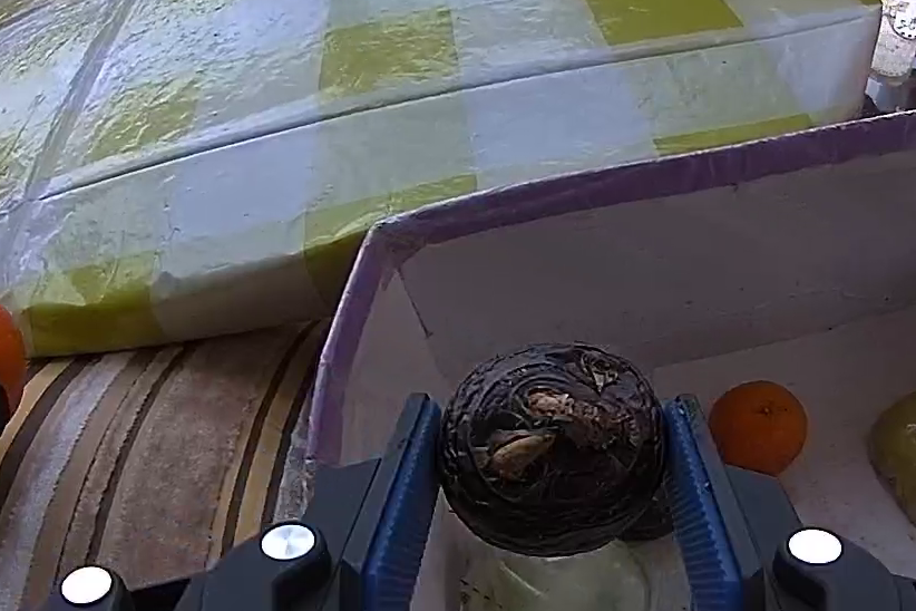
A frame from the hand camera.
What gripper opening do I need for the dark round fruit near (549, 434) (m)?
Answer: Something like 0.037m.
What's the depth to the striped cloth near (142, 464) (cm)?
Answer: Looks like 16.2cm.
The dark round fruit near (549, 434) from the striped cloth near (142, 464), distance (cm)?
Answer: I get 13.2cm.
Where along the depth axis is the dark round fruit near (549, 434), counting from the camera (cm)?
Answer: It's roughly 10.6cm from the lens.
